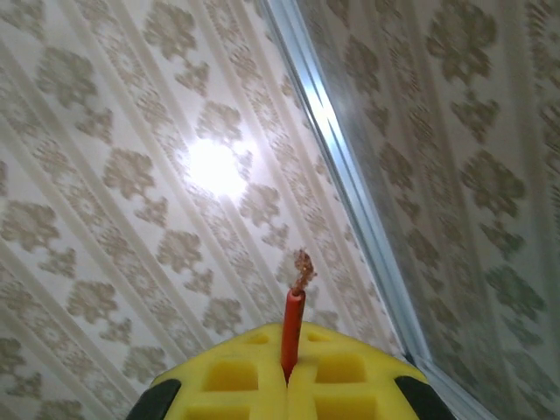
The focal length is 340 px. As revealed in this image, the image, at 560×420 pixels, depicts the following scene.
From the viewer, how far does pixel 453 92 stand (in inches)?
11.78

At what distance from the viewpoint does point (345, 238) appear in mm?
608

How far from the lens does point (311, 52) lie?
47.1 cm

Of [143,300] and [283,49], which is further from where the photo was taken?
[143,300]

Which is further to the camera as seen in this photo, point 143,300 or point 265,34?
point 143,300

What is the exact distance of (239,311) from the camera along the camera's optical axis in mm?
573

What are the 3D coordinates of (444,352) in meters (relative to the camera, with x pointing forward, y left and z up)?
(0.621, -0.298, -0.261)

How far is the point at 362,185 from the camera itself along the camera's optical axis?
547 mm

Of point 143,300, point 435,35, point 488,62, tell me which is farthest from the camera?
point 143,300

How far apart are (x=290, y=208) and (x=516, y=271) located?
31.7 centimetres

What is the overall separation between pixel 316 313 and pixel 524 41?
1.680ft

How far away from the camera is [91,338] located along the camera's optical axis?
501mm

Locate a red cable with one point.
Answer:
(290, 332)

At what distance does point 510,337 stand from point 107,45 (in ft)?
2.019

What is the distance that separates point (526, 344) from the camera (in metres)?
0.395

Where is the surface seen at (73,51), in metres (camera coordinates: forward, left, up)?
(0.411, 0.255, 0.193)

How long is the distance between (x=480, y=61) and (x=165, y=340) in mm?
546

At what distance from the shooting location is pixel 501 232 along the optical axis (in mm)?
337
